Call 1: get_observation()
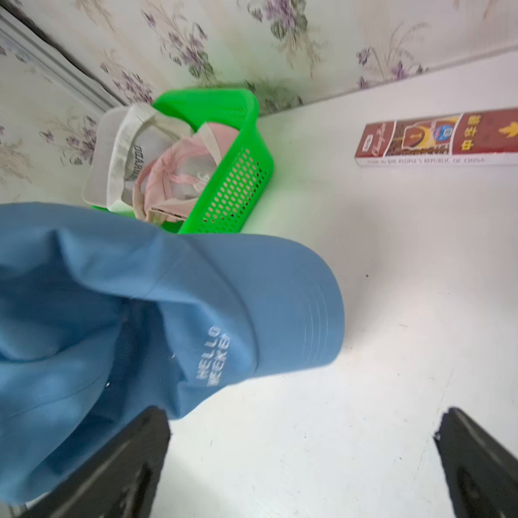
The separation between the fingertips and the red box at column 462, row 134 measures 300 mm.
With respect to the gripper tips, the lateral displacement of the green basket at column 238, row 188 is 83 mm left.
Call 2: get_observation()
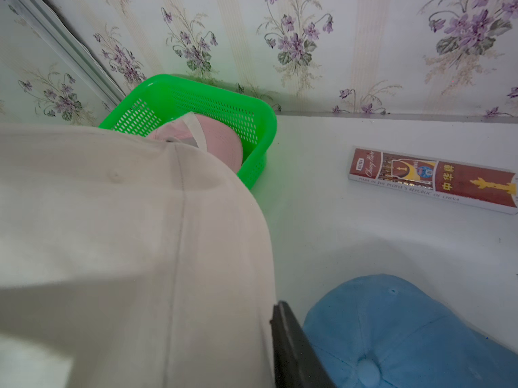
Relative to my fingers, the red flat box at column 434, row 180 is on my right.
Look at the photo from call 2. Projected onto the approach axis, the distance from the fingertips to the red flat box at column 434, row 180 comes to 221 mm.
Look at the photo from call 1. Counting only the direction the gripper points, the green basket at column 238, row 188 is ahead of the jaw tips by 333 mm.
